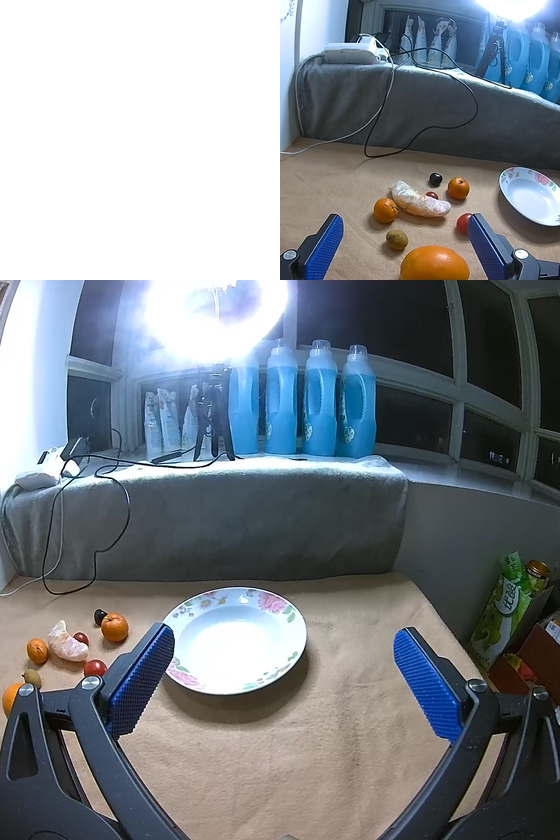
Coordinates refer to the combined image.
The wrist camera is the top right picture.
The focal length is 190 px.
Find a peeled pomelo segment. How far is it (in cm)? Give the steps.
Location: (420, 200)
Edges: (390, 190), (445, 215)
Size in the image = √((445 − 390)² + (215 − 190)²) = 60 px
True size ≈ 9.9 cm
Distance from the camera = focal length × true size / size in the image = 190 × 9.9 / 60 = 31.4 cm
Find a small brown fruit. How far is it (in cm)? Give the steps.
Location: (396, 239)
Edges: (385, 240), (408, 240)
Size in the image = 408 − 385 = 23 px
True size ≈ 2.9 cm
Distance from the camera = focal length × true size / size in the image = 190 × 2.9 / 23 = 24.0 cm
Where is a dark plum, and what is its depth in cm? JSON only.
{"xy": [435, 178], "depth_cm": 35.5}
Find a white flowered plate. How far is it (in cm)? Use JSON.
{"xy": [534, 196], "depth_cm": 34.5}
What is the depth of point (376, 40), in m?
0.378
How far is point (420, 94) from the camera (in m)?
0.382
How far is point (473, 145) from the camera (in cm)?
44.3
